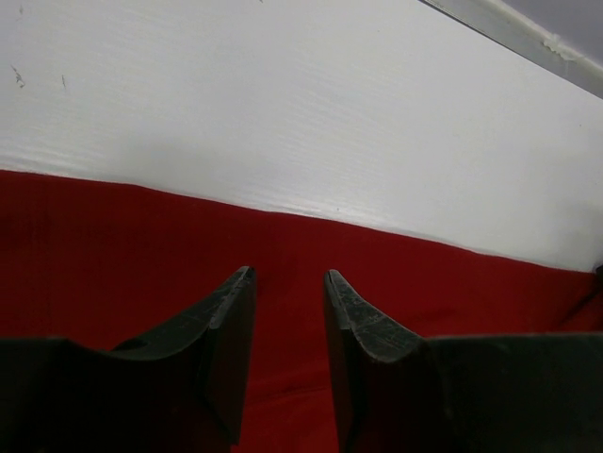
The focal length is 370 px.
Query: What is the distance between the camera and the spot at (203, 156)? Measure in m. Answer in a sentence.
Result: I'd estimate 0.226 m.
Query: please estimate depth for the spot at (100, 29)
Measure in m. Tell me briefly.
Result: Roughly 0.198 m.
Query: What's the distance from my viewpoint to the spot at (572, 84)? Measure in m. Answer in a sentence.
Result: The depth is 0.369 m.
Query: Looking at this photo, what's the depth of the spot at (352, 277)? Measure in m. Answer in a sentence.
Result: The spot at (352, 277) sits about 0.273 m away.
Query: Say the depth of the spot at (242, 176). Measure in m. Tell me briefly.
Result: Estimated at 0.236 m.
Query: Judge whether the spot at (302, 57) lies more than 0.1 m away from the camera. Answer yes or no.
Result: yes
Query: In three-dimensional space, how far apart are the spot at (541, 274) and the spot at (100, 29)? Measure in m. Tell me briefly.
Result: 0.418 m
